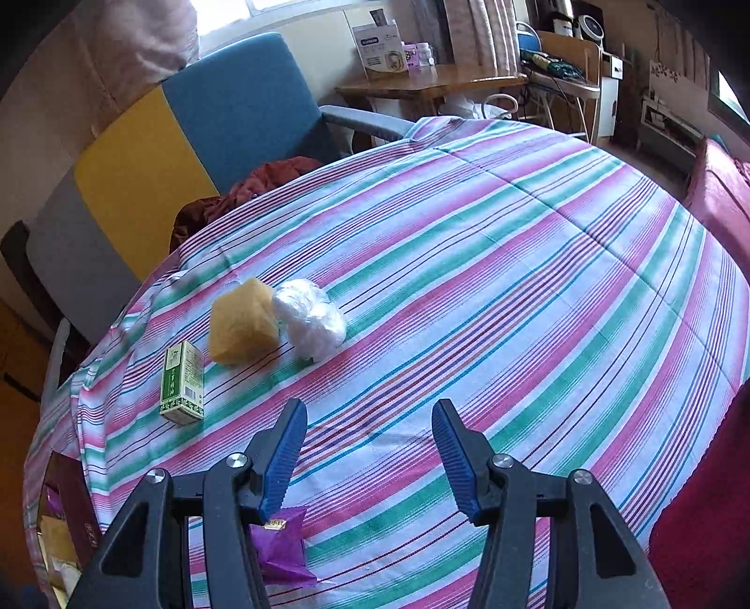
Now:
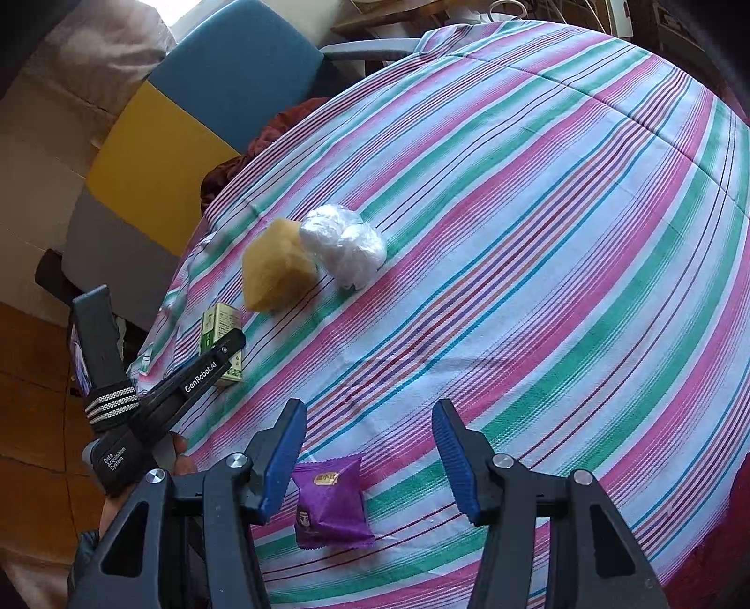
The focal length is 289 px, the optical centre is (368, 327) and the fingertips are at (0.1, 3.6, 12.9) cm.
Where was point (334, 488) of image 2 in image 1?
[281, 533]
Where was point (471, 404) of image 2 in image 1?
[406, 472]
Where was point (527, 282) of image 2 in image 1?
[464, 376]
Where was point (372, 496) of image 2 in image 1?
[313, 545]
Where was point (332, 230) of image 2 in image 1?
[302, 306]
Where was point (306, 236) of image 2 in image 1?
[279, 305]
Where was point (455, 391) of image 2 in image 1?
[393, 461]
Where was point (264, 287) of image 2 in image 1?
[231, 341]
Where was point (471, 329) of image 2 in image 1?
[411, 411]
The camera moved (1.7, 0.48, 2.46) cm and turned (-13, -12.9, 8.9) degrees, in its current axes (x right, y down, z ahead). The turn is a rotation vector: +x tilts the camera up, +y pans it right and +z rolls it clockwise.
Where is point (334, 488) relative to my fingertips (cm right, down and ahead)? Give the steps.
In image 1: (281, 533)
Lens distortion: too large to triangulate
Estimated depth ≈ 13.4 cm
Right of the camera ≈ -1.8 cm
Down from the camera ≈ 8.5 cm
From the fingertips = (right, down, depth) - fingertips = (-1.8, 8.5, 13.4) - (0.1, 3.6, 12.9) = (-1.9, 4.9, 0.5) cm
Between the fingers? no
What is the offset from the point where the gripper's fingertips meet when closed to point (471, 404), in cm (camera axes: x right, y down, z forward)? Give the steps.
In image 1: (406, 472)
Lens distortion: significant, but it mostly cancels in the depth
Without the rotation = (406, 472) rotated by (13, 12.9, -8.9) degrees = (486, 391)
Shift in x = 486 - 471 = 15 px
Pixels from centre = 486 - 368 = 118 px
Depth = (focal length · move right - pixels from centre · move ahead) / shift = (289 · 1.7 - 118 · 2.46) / 15 = (491.3 - 290.28) / 15 = 201.02 / 15 = 13.4 cm
Right of the camera ≈ 5.1 cm
Down from the camera ≈ 3.8 cm
From the fingertips = (right, down, depth) - fingertips = (5.1, 3.8, 13.4) - (0.1, 3.6, 12.9) = (5.0, 0.2, 0.5) cm
Between the fingers? no
